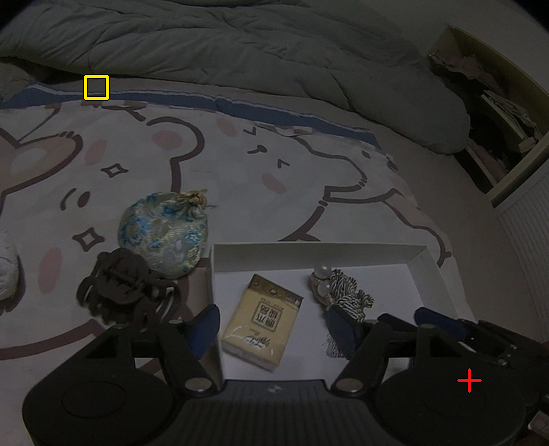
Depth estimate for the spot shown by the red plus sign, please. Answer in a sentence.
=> The distance from the camera to the spot shown by the red plus sign is 50 millimetres.
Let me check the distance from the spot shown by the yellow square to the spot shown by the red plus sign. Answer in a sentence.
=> Measured in 3D, the distance from the spot shown by the yellow square to the spot shown by the red plus sign is 637 millimetres.
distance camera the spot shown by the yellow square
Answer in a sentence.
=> The spot shown by the yellow square sits 350 millimetres from the camera.
